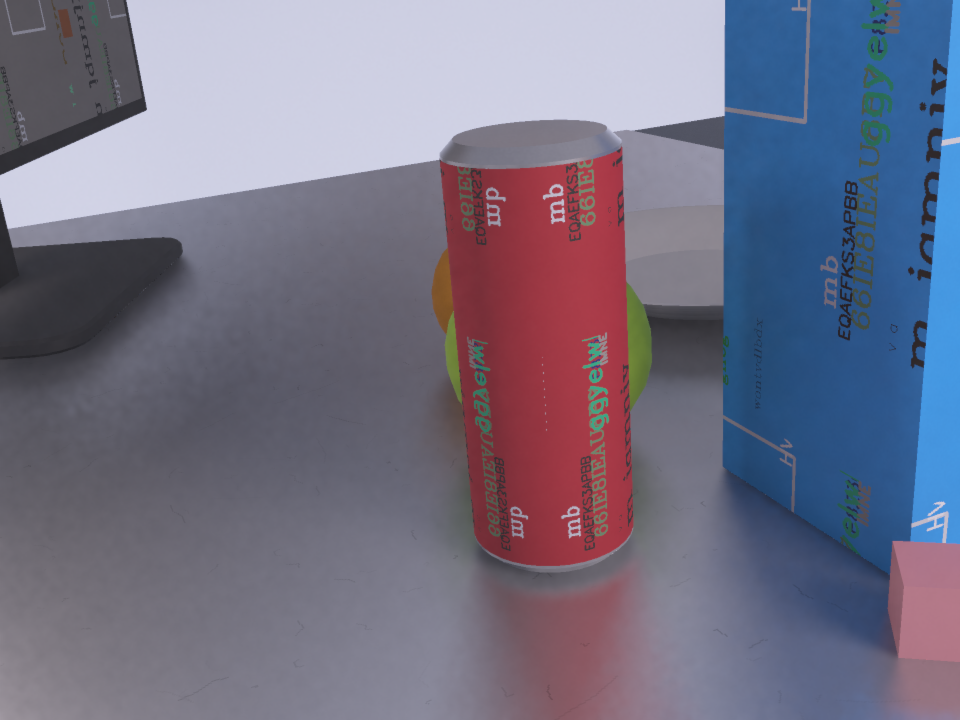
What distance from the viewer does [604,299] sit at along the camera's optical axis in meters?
0.302

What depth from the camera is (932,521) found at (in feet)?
1.000

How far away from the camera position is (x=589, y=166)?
11.25 inches

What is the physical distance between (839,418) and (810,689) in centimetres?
8.7

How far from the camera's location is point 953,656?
0.277m

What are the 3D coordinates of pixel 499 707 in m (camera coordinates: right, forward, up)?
(0.005, 0.275, -0.091)

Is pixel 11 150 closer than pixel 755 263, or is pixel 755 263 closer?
pixel 755 263

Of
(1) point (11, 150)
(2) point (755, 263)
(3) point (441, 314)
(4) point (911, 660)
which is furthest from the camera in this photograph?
(1) point (11, 150)

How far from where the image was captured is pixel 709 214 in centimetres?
66.7

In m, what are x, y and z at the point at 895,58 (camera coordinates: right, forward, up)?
(0.107, 0.270, 0.077)

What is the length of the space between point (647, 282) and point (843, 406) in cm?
27.9

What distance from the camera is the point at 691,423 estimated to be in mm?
425

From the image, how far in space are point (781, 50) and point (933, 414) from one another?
11.4 cm

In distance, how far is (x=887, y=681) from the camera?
27.2 centimetres

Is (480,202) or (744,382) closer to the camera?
(480,202)

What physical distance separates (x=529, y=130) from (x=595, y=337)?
0.209 feet

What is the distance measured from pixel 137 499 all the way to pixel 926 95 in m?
0.303

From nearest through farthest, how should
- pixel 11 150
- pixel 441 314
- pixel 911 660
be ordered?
pixel 911 660, pixel 441 314, pixel 11 150

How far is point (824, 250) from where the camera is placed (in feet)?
1.019

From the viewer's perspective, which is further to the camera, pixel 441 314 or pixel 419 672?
pixel 441 314

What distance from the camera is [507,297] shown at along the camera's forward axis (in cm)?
29.6

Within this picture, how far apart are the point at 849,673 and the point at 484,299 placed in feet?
0.460

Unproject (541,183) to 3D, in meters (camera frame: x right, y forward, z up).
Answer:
(0.017, 0.283, 0.047)
